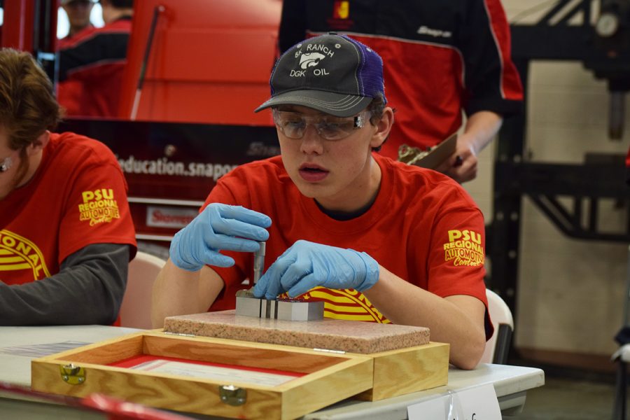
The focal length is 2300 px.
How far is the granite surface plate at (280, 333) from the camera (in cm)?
264.5
